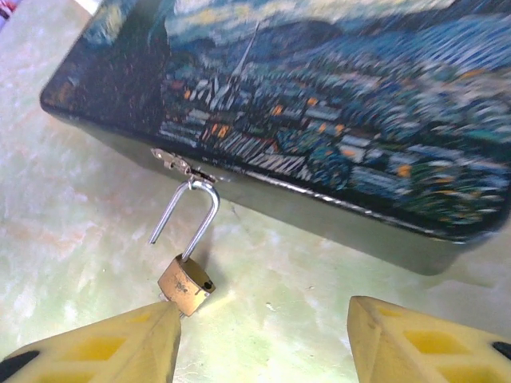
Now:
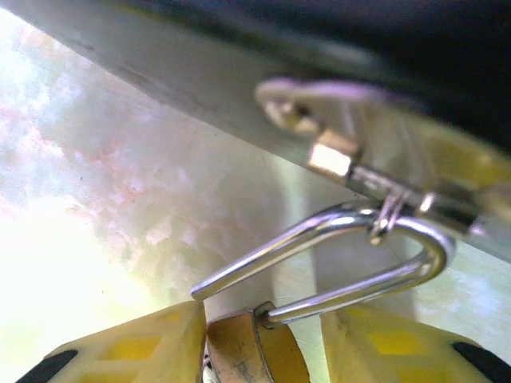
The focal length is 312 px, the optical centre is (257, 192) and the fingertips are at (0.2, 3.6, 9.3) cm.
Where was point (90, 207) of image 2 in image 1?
[101, 225]
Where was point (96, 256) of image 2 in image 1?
[103, 251]
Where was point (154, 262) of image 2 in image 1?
[135, 248]
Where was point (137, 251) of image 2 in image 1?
[126, 244]
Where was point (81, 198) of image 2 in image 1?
[96, 221]
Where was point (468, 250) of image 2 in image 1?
[269, 219]
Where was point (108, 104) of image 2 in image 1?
[116, 171]
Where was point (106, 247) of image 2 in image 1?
[110, 246]
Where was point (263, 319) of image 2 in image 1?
[180, 259]
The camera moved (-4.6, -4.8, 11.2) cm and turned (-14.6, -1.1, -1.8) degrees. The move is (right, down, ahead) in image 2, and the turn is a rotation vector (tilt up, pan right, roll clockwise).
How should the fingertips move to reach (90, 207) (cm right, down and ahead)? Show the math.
In image 1: (101, 225)
Lens distortion: small
With the camera's turn undone = (101, 225) rotated by (14.6, 1.1, 1.8) degrees = (108, 140)
Shift in y = 140 - 207 = -67 px
Pixels from centre = 140 - 192 = -52 px
Depth = (focal length * move down - pixels from centre * move ahead) / shift = (312 * (-4.8) - (-52) * 11.2) / (-67) = (-1497.6 - (-582.4)) / (-67) = -915.2 / (-67) = 13.7 cm
Right of the camera = (x - centre x) * depth / focal length = (90 - 257) * 13.7 / 312 = -7.3 cm
Down from the camera = (y - centre y) * depth / focal length = (207 - 192) * 13.7 / 312 = 0.7 cm
From the fingertips = (right, down, depth) - fingertips = (-7.3, 0.7, 13.7) - (0.2, 3.6, 9.3) = (-7.5, -2.9, 4.4) cm
If I closed now, would that point be between the fingertips? no
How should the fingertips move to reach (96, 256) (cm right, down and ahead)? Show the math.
In image 1: (103, 251)
Lens distortion: small
With the camera's turn undone = (103, 251) rotated by (14.6, 1.1, 1.8) degrees = (112, 166)
Shift in y = 166 - 256 = -90 px
Pixels from centre = 166 - 192 = -26 px
Depth = (focal length * move down - pixels from centre * move ahead) / shift = (312 * (-4.8) - (-26) * 11.2) / (-90) = (-1497.6 - (-291.2)) / (-90) = -1206.4 / (-90) = 13.4 cm
Right of the camera = (x - centre x) * depth / focal length = (96 - 257) * 13.4 / 312 = -6.9 cm
Down from the camera = (y - centre y) * depth / focal length = (256 - 192) * 13.4 / 312 = 2.7 cm
From the fingertips = (right, down, depth) - fingertips = (-6.9, 2.7, 13.4) - (0.2, 3.6, 9.3) = (-7.1, -0.9, 4.1) cm
If I closed now, would that point be between the fingertips? no
